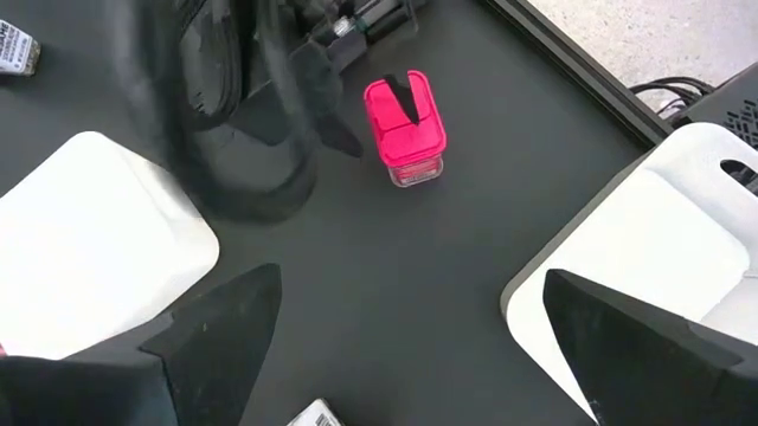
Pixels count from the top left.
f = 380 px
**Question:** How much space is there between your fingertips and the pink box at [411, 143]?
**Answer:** approx 0.182 meters

